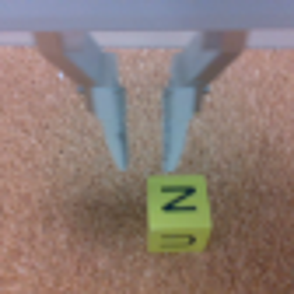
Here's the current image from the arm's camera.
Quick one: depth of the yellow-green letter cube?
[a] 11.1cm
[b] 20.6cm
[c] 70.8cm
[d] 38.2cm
b
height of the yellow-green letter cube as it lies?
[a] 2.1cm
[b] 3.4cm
b
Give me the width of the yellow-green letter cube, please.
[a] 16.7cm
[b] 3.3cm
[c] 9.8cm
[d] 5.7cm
b
